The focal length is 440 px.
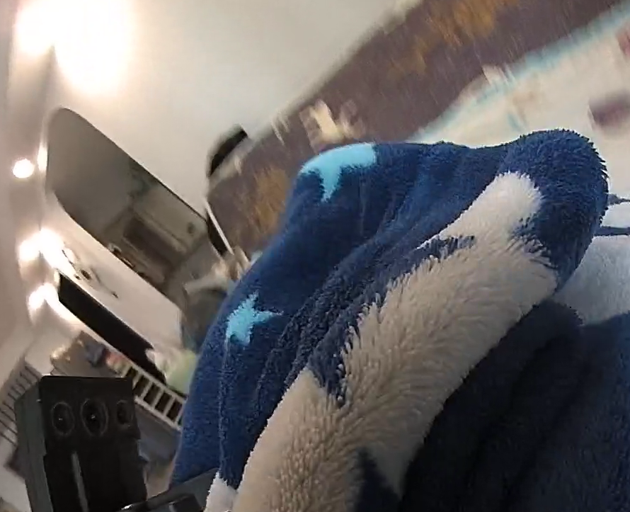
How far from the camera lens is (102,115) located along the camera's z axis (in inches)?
77.36

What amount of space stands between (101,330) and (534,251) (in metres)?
4.448

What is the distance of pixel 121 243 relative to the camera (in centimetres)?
350.5

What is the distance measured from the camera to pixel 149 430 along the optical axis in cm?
400.5

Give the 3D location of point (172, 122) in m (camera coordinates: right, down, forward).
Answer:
(-0.637, -0.606, 1.803)

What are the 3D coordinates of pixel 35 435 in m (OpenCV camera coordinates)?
(-0.144, 0.075, 0.172)

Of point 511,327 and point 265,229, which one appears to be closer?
point 511,327

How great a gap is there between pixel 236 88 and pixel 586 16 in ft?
4.009

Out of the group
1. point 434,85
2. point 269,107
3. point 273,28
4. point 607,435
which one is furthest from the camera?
point 269,107

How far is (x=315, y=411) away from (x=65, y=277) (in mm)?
4121

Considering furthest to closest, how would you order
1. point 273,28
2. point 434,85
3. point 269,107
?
point 269,107, point 273,28, point 434,85

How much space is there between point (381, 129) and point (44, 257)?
3.360m

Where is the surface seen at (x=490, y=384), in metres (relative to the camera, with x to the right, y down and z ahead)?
(0.027, 0.019, 0.061)

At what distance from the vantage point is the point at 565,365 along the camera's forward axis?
6.1 centimetres

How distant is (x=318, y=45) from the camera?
1322 mm

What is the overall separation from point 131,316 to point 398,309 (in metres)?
3.566

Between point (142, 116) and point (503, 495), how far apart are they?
2116 millimetres

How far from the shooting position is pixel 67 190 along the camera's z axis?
2960 millimetres

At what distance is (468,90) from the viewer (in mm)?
841

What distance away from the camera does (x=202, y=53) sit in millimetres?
1528

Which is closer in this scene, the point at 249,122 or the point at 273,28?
the point at 273,28

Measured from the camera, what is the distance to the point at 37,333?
401.2cm

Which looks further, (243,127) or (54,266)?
(54,266)
